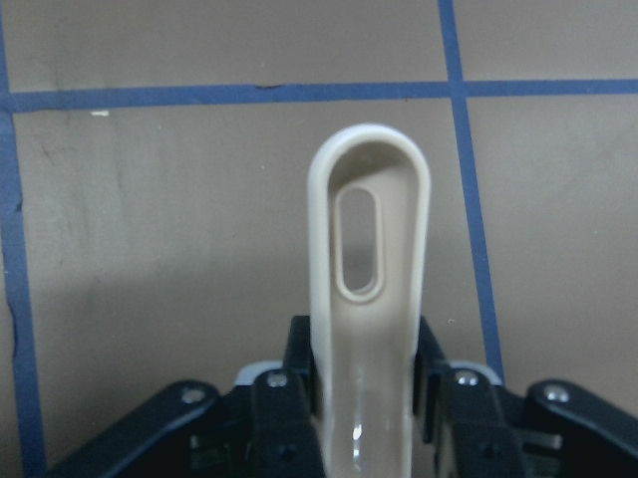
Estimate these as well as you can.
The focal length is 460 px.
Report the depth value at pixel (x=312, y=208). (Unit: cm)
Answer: 12.6 centimeters
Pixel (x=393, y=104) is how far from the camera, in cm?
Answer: 26.0 centimeters
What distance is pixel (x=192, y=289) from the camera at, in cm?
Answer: 22.7 centimeters
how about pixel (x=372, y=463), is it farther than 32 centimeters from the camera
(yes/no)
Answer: no
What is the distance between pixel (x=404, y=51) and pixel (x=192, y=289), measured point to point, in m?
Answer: 0.177 meters
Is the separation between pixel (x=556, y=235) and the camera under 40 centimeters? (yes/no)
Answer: yes
